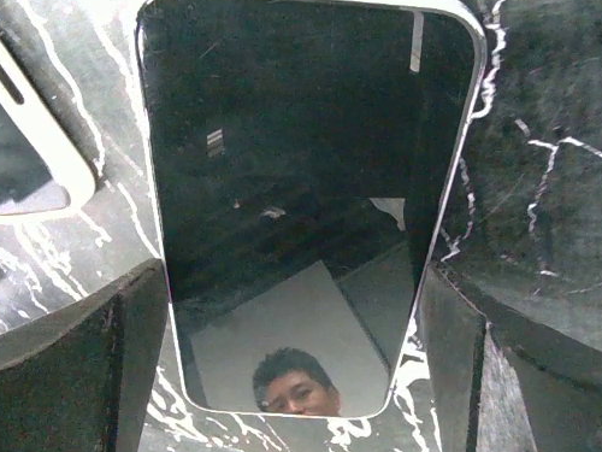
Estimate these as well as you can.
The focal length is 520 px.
Of the phone near <304, 180> and the point at <194, 301>, the lower depth value goes to the phone near <304, 180>.
From the lens, the point at <82, 31> is about 16.0 centimeters away.
Of the point at <580, 16> and the point at <352, 256>, the one with the larger depth is the point at <352, 256>.
